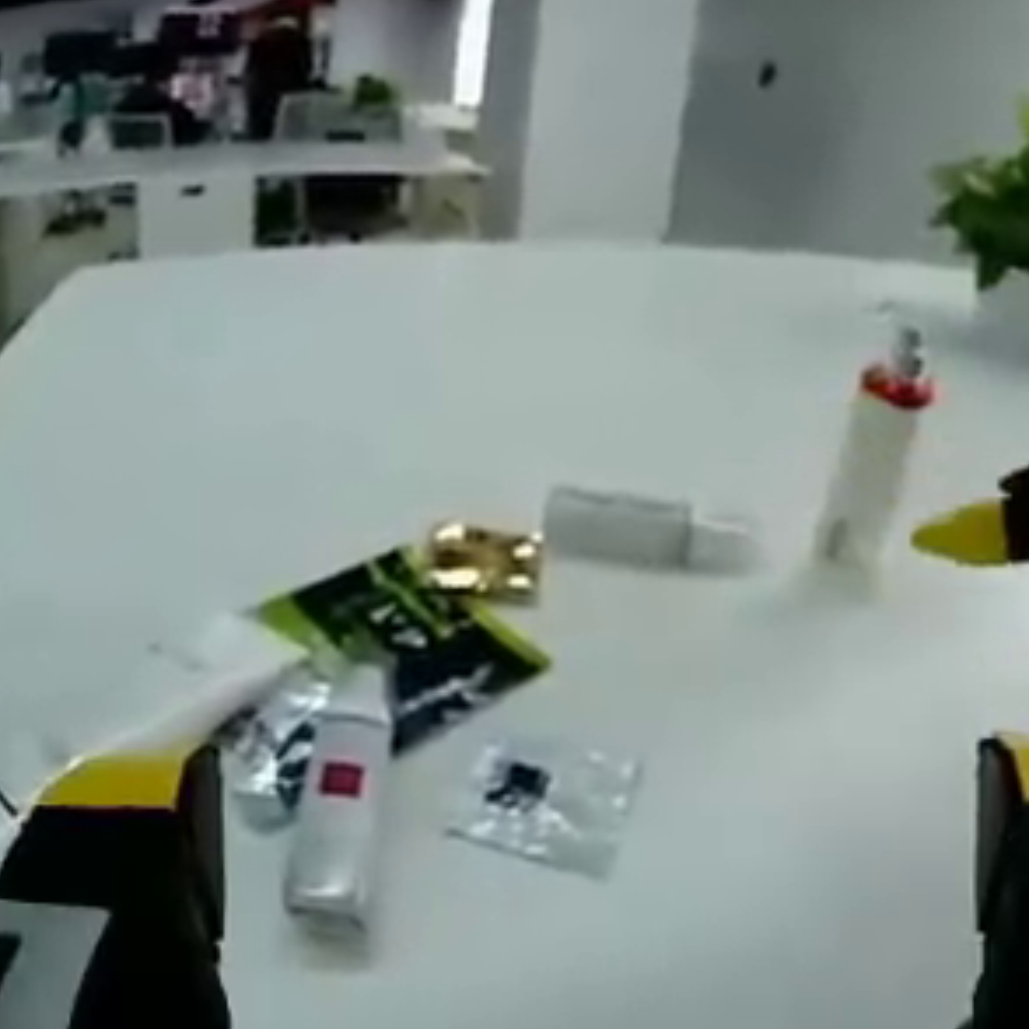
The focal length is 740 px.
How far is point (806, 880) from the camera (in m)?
0.237
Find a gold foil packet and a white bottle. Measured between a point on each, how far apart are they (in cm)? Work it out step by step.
Gold foil packet: pixel (474, 561), depth ≈ 40.3 cm
White bottle: pixel (894, 386), depth ≈ 36.6 cm
Difference in the image plane ≈ 24.3 cm
Depth difference = 40.3 - 36.6 = 3.7 cm
Total distance = √(difference in the image plane² + depth difference²) = √(24.3² + 3.7²) = 24.6 cm
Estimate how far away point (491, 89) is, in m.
2.864
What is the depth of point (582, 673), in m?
0.337
